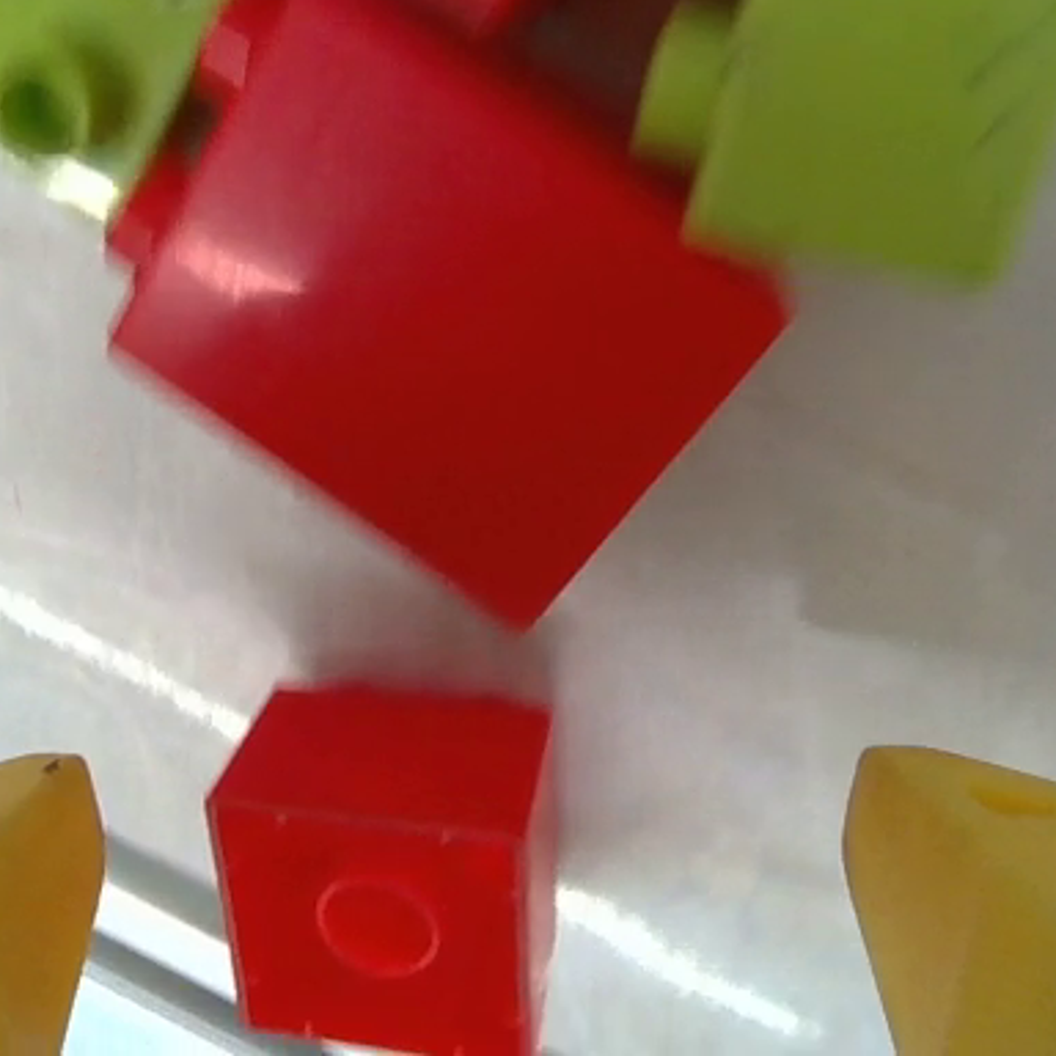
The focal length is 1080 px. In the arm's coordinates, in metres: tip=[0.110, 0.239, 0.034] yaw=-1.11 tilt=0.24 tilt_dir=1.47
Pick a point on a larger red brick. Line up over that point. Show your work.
Larger red brick: at (438, 298)
Going straight down, the gripper lands at: (517, 638)
Gap right in the image: about -0.001 m
Gap up in the image: about 0.045 m
Image right, in the arm's axes = (cos(yaw), sin(yaw)) = (cos(-1.11), sin(-1.11)) = (0.445, -0.896)
Image up, in the arm's axes = (-sin(yaw), cos(yaw)) = (0.896, 0.445)
Move = gap right * image right + gap up * image up = -0.001 * (0.445, -0.896) + 0.045 * (0.896, 0.445) = (0.040, 0.021) m
Target = tip + move = (0.110, 0.239) + (0.040, 0.021) = (0.150, 0.260) m
Length of the move = sqrt(0.040^2 + 0.021^2) = 0.045 m
Lined up before moving (within 0.02 m)? 0.045 >= 0.02, so no
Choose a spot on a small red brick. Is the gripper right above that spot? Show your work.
Small red brick: at (386, 864)
Going straight down, the gripper lands at: (517, 638)
Gap right in the image: about -0.010 m
Gap up in the image: about -0.013 m
Image right, in the arm's axes = (cos(yaw), sin(yaw)) = (cos(-1.11), sin(-1.11)) = (0.445, -0.896)
Image up, in the arm's axes = (-sin(yaw), cos(yaw)) = (0.896, 0.445)
Move = gap right * image right + gap up * image up = -0.010 * (0.445, -0.896) + (-0.013) * (0.896, 0.445) = (-0.016, 0.003) m
Target = tip + move = (0.110, 0.239) + (-0.016, 0.003) = (0.094, 0.242) m
Length of the move = sqrt((-0.016)^2 + 0.003^2) = 0.016 m
Lined up (within 0.02 m)? 0.016 < 0.02, so yes
